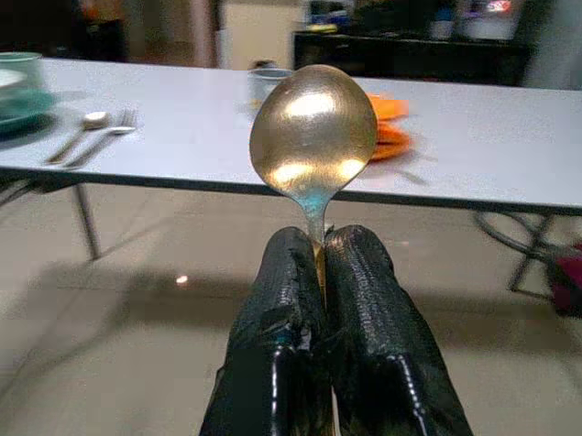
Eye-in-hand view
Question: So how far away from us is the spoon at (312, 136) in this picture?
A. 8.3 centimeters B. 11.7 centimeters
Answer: B. 11.7 centimeters

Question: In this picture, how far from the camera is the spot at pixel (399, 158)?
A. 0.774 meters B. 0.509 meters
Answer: B. 0.509 meters

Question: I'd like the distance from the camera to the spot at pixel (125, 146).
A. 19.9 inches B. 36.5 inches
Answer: A. 19.9 inches

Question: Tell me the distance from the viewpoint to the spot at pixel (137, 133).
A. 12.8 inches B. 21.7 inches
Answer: B. 21.7 inches

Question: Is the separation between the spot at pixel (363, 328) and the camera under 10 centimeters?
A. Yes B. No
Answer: A. Yes

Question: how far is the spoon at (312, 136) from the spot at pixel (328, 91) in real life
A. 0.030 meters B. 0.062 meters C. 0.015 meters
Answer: C. 0.015 meters

